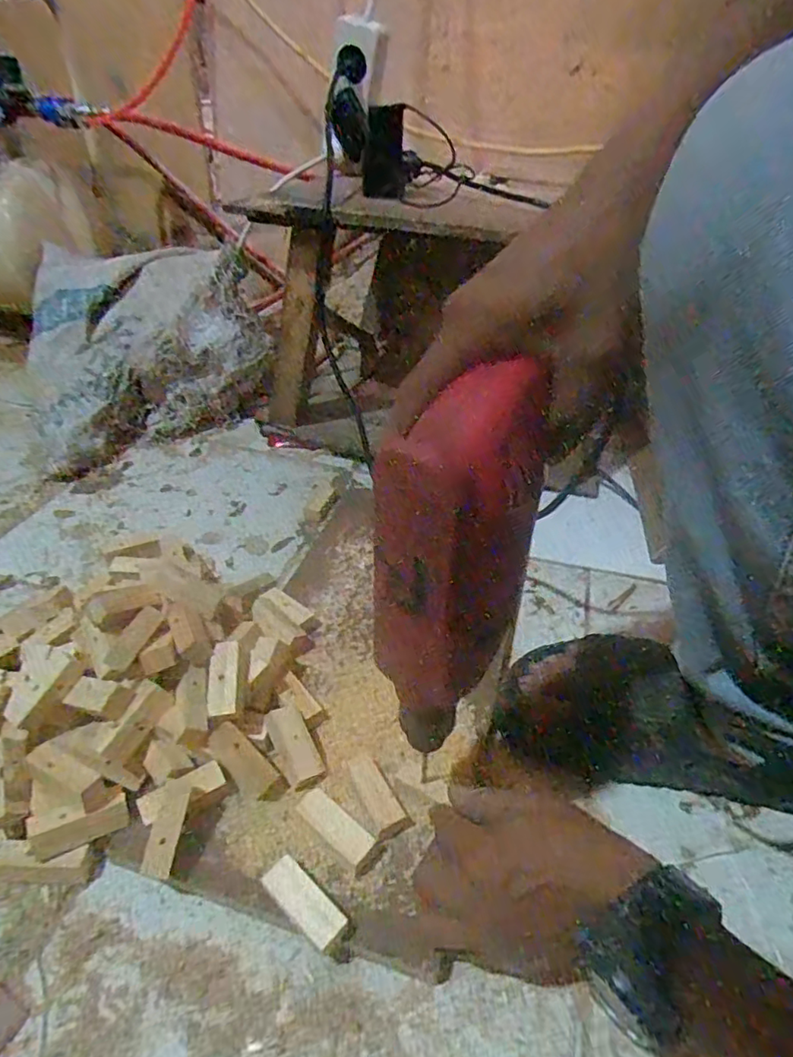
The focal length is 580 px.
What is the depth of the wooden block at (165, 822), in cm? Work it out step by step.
Edge pixels: (180, 778), (158, 880)
True size ~ 6.3 cm
Size in pixels = sqrt((180 - 158)**2 + (880 - 778)**2) = 104 px
Distance from the camera = focal length * true size / size in pixels = 580 * 6.3 / 104 = 35.1 cm
